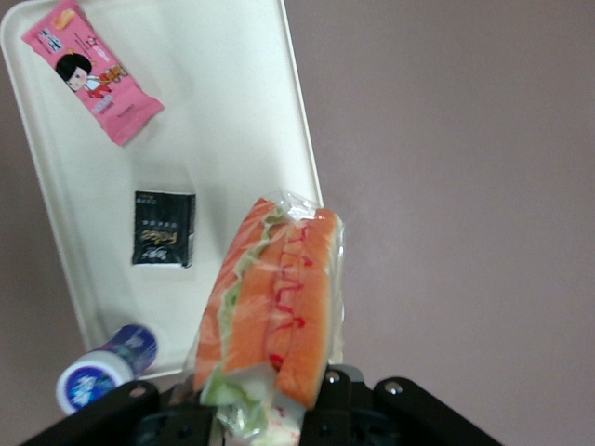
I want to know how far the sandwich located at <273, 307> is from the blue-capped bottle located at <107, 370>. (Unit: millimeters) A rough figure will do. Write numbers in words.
two hundred fifty millimetres
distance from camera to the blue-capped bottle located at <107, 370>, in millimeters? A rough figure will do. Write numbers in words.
two hundred ninety-two millimetres
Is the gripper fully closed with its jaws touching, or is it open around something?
The gripper is partly open, with its jaws on either side of a wrapped item.
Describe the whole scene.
A white tray rests on a plain greyish-brown surface, with a pink packet, a small black packet and a blue and white container on it. A black gripper at the bottom edge is at a clear-wrapped hot dog or sandwich-like item with orange bread, green leafy filling and a red squiggle.
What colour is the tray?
The tray is white.
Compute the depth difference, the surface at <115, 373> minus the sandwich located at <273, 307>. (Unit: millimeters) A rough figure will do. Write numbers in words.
one hundred seventy-eight millimetres
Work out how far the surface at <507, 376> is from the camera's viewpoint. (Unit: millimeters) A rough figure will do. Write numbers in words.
three hundred ninety-two millimetres
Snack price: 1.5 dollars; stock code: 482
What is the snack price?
1.5 dollars
